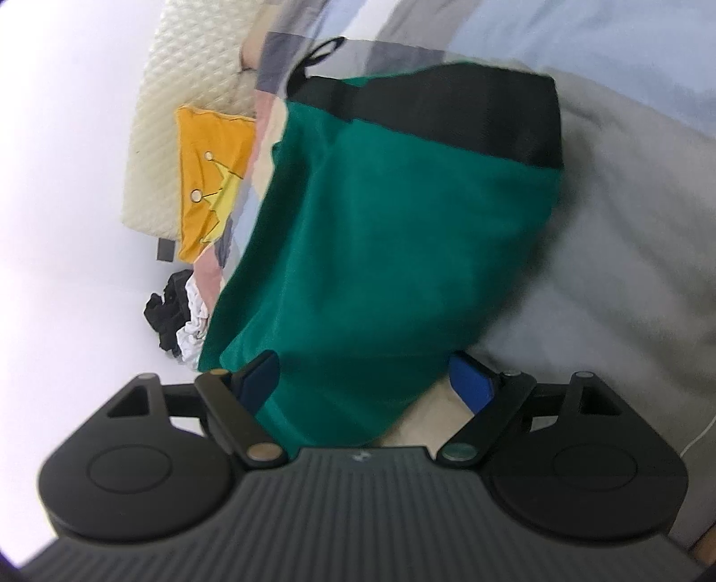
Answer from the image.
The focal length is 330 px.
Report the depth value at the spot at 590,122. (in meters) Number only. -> 0.097
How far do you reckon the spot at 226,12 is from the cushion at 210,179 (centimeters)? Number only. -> 58.2
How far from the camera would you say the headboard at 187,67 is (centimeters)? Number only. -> 83.7
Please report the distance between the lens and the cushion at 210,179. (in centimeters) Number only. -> 97.1
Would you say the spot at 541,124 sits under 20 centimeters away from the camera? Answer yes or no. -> yes
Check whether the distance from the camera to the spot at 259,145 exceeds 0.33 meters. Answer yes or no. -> yes
